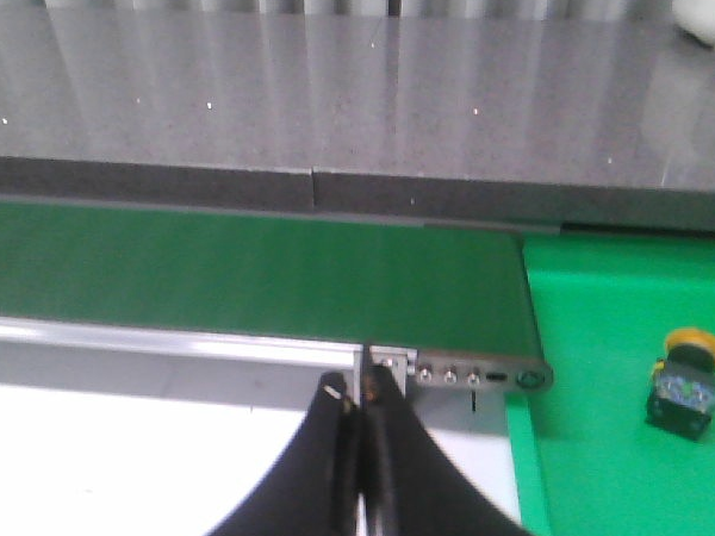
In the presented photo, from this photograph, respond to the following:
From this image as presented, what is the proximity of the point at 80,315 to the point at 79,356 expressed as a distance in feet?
0.28

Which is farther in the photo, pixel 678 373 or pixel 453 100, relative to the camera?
pixel 453 100

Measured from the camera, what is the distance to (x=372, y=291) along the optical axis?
413 millimetres

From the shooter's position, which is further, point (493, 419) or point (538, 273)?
point (538, 273)

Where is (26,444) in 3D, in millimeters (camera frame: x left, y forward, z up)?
(220, 392, -117)

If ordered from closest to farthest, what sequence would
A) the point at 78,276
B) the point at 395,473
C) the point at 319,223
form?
the point at 395,473 → the point at 78,276 → the point at 319,223

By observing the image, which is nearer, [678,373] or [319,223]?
[678,373]

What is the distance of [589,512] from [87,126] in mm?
560

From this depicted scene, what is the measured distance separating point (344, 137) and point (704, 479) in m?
0.40

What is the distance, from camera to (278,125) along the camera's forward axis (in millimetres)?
606

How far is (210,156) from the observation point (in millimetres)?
542

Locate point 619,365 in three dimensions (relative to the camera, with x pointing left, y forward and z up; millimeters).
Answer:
(-198, 454, -73)

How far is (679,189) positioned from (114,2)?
1.06 meters

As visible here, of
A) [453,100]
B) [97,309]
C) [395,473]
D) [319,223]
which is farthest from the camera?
[453,100]

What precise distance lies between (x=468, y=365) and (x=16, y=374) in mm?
336

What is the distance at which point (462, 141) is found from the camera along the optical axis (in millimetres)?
571

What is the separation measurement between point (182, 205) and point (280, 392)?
221 millimetres

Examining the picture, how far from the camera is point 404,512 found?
2.72 inches

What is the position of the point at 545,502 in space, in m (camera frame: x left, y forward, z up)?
(-0.102, 0.328, -0.127)

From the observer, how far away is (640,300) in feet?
1.70

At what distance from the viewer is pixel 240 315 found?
392 mm

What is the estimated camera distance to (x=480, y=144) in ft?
1.85

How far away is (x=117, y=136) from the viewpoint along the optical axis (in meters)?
0.58
